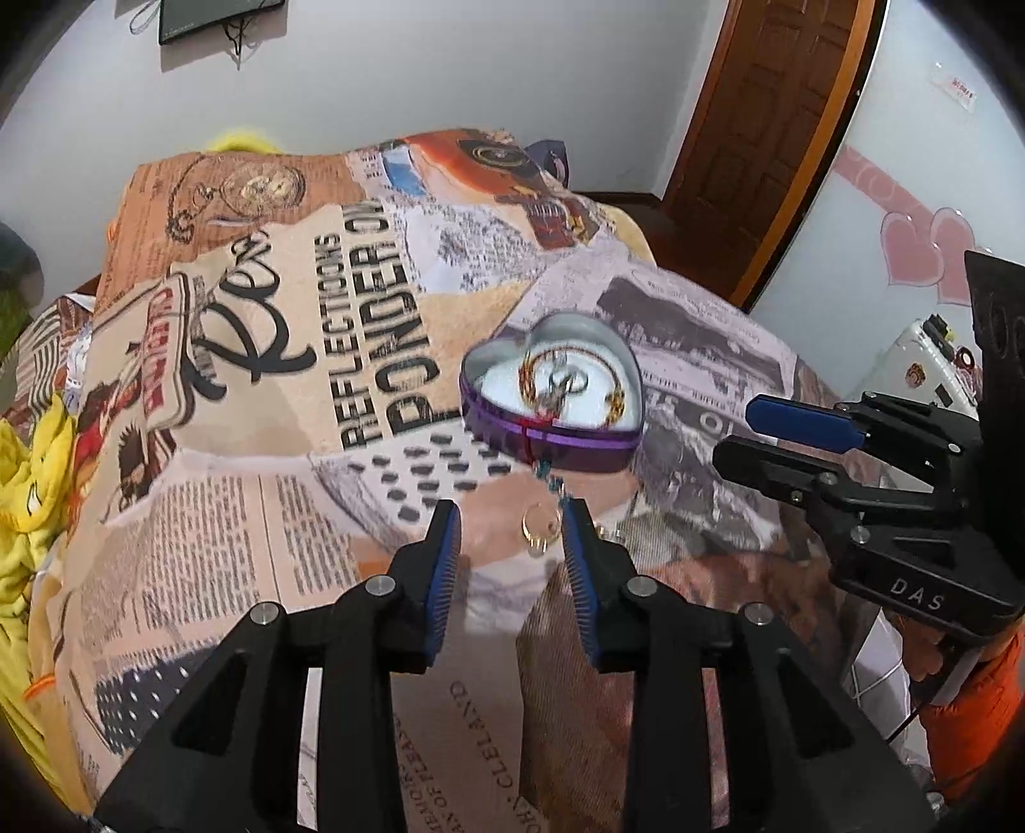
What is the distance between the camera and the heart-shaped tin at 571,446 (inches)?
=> 7.5 in.
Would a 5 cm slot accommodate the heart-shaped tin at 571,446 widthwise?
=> No.
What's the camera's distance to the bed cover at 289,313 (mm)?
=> 248 mm.
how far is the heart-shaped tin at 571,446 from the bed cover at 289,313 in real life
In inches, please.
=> 8.6 in.
